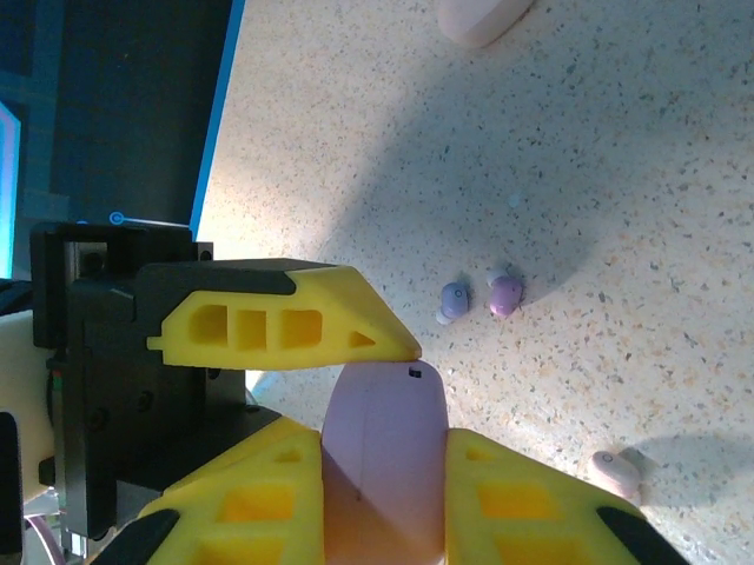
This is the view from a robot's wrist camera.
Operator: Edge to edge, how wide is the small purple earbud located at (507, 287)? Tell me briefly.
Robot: Somewhere near 1.6 cm.
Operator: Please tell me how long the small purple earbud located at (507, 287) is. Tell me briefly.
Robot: Probably 2.4 cm.
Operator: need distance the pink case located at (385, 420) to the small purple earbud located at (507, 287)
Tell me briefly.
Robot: That's roughly 17.5 cm.
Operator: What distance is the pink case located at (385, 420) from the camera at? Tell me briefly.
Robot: About 8.7 cm.
